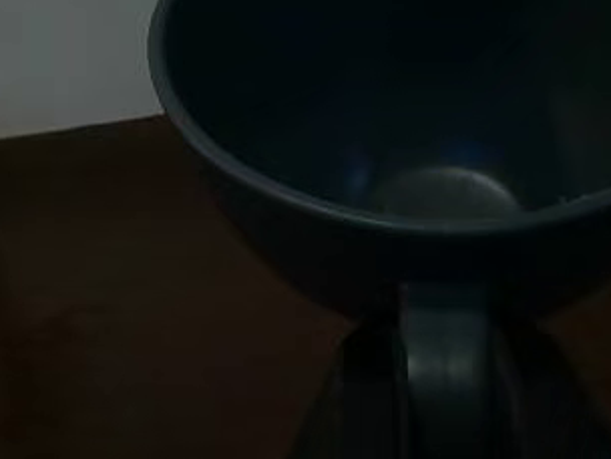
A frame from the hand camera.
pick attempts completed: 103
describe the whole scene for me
the photo is very dim, with a big dark, rounded bowl filling the upper right. the gripper comes up from the bottom and meets the bowl's near side. behind it is a dark brown surface, with a pale grey area in the top left corner.
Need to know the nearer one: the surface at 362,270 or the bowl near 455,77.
surface at 362,270
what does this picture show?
a dark bowl at the end of a gripper, seen up close in low light over a brown surface.
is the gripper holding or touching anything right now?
it looks like it's gripping the near side of a dark bowl.
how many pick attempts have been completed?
103 pick attempts
